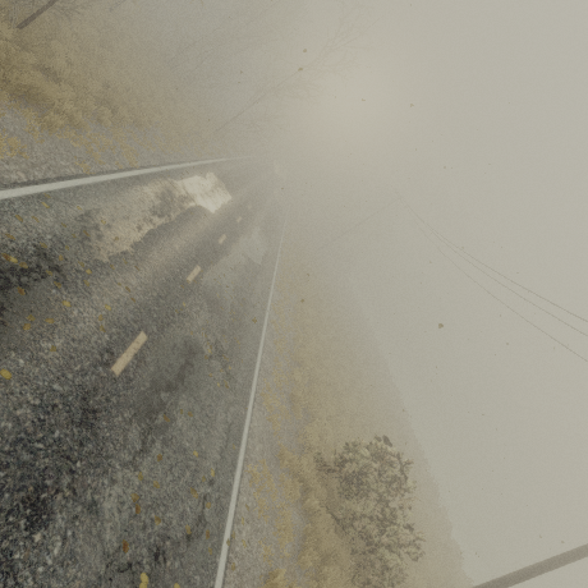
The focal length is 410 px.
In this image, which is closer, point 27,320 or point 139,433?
point 27,320

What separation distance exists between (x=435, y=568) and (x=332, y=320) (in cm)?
1657

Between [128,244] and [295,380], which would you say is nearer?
[128,244]

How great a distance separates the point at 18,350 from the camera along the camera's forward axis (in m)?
6.13

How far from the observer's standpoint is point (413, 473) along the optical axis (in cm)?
2499

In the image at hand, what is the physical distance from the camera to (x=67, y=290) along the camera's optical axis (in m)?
7.65

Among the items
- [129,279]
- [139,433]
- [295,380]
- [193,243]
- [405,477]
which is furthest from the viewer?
[295,380]

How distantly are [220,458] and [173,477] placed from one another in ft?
5.62

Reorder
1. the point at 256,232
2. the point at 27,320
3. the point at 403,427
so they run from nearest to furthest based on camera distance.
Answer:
the point at 27,320, the point at 256,232, the point at 403,427

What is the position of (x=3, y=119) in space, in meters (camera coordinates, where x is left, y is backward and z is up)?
(6.39, -9.16, 3.89)

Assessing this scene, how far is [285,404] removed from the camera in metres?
14.5

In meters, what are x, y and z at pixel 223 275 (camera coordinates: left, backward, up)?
(2.56, -15.19, 0.75)

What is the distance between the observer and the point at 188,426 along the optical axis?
8.66 meters

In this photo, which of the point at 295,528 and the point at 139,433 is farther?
the point at 295,528

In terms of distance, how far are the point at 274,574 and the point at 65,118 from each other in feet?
40.5

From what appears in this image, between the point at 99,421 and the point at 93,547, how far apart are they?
67.6 inches

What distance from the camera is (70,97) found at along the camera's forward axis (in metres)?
12.0

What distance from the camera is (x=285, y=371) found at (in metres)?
16.4

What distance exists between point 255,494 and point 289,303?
13.9m

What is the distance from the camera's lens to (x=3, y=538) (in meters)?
4.78

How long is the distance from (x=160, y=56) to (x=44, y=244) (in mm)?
26516
